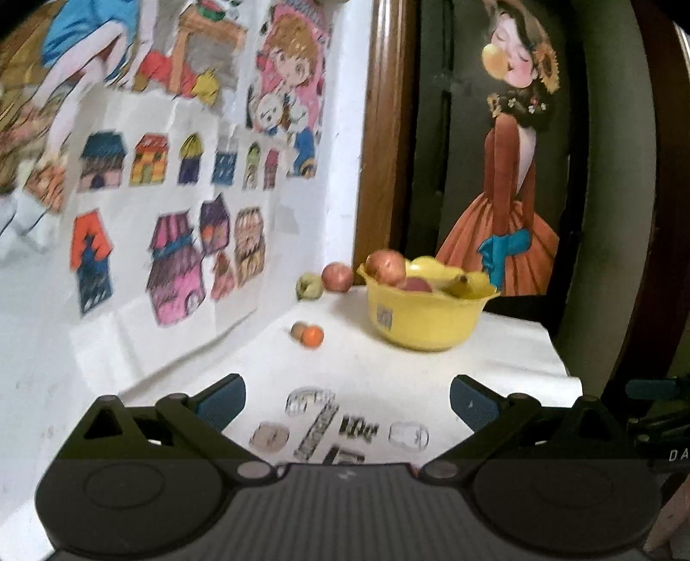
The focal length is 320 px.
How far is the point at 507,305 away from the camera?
109.3 centimetres

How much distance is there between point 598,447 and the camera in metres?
0.052

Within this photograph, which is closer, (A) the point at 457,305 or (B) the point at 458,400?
(B) the point at 458,400

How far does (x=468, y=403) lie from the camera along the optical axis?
0.393 feet

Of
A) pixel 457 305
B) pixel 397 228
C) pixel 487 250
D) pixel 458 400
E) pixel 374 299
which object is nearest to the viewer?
pixel 458 400

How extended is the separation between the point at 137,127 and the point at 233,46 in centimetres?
17.9

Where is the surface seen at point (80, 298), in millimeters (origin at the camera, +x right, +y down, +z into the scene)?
(-212, -1, 189)

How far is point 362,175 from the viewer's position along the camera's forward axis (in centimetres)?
65.8

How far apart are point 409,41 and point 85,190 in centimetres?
81.0

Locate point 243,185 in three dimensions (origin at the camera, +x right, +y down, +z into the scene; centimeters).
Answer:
(-13.4, -14.7, 38.2)

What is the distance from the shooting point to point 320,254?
708mm

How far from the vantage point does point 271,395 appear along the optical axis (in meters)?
0.330

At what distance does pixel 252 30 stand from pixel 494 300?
106.8cm

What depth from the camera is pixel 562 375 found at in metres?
0.399

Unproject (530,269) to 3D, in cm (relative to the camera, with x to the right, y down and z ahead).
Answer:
(69.2, -11.3, 106.5)

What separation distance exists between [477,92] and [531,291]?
2.510 feet

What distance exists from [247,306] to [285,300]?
0.437ft

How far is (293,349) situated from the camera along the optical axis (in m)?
0.433

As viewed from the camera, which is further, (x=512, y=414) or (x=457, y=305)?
(x=457, y=305)

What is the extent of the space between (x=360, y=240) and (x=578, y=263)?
1.247 meters

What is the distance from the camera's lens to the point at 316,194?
622 millimetres

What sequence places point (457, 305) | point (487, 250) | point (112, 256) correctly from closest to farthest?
1. point (112, 256)
2. point (457, 305)
3. point (487, 250)

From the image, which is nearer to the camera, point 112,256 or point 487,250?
point 112,256
